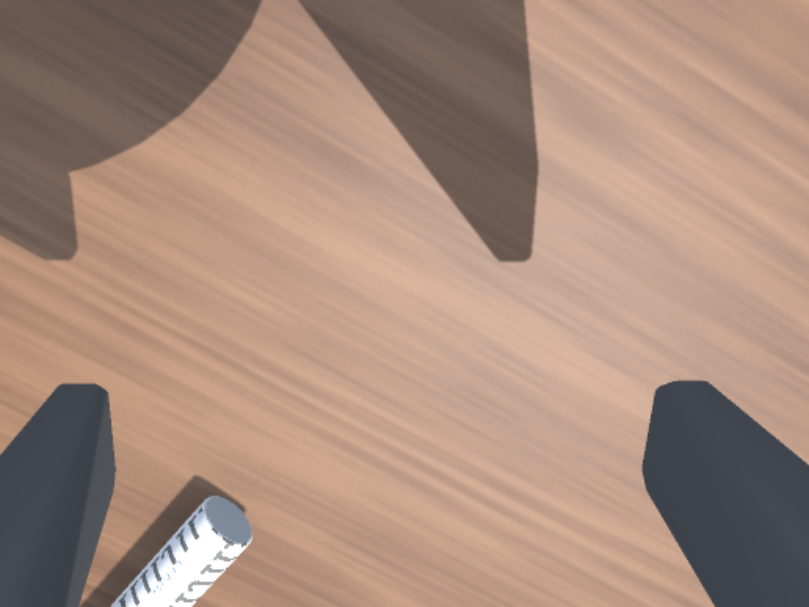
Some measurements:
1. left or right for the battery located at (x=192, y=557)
left
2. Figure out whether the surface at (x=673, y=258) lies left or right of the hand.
right
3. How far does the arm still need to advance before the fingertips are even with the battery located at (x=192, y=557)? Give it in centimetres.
2.7
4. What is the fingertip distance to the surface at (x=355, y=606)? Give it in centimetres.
7.3
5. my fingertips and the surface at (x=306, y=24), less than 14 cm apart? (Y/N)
Y
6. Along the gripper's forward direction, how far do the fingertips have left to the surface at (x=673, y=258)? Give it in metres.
0.038
